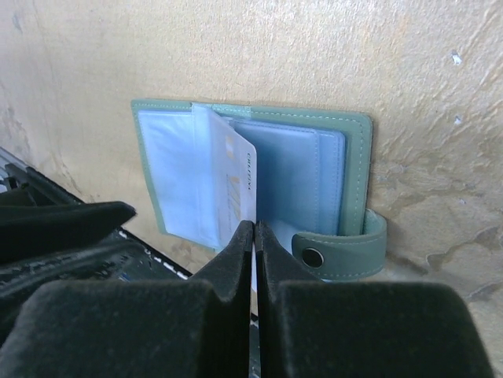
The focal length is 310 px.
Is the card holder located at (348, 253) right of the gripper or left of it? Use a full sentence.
To bring the tool in line with the card holder located at (348, 253), nudge it right.
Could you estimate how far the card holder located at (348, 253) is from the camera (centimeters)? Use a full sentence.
The range from the camera to the card holder located at (348, 253) is 12.2 centimeters.
